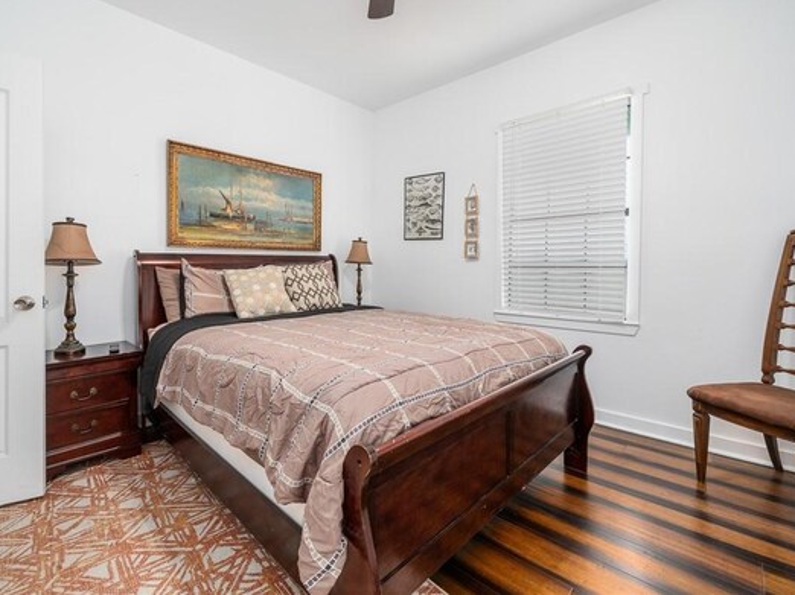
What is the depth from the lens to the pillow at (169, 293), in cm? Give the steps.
Opposite edges: (167, 267), (168, 322)
Physical size across the view: about 38.5 cm
Apparent size = sqrt((168 - 167)^2 + (322 - 267)^2) = 55 px
Focal length: about 410 px
Distance = focal length * physical size / apparent size = 410 * 38.5 / 55 = 287.0 cm
